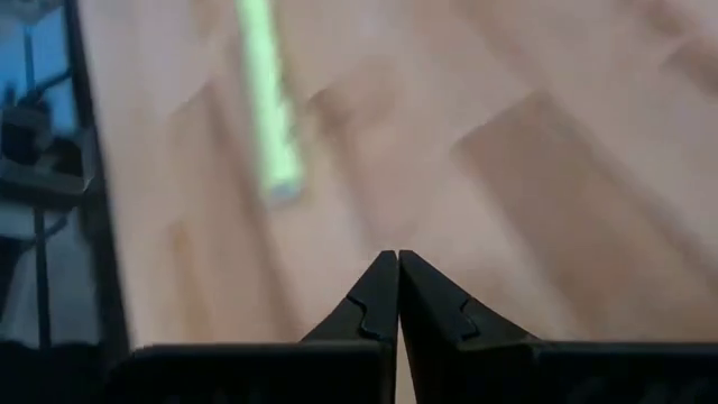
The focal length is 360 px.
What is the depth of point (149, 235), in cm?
19.9
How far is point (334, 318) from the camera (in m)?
0.065
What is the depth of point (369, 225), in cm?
14.9
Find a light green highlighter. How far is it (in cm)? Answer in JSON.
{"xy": [283, 172], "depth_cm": 15.4}
